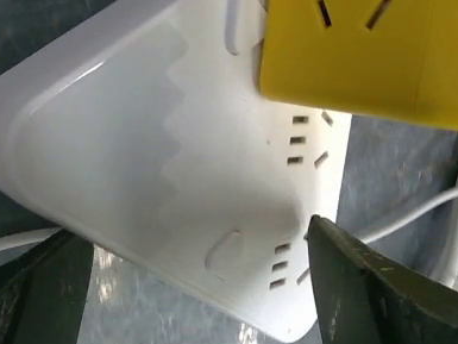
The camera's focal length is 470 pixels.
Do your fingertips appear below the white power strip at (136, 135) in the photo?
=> yes
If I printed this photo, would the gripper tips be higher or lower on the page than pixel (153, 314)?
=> higher
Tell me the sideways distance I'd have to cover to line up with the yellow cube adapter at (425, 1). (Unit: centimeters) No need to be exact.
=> right: 5 centimeters
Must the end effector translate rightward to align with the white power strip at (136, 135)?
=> no
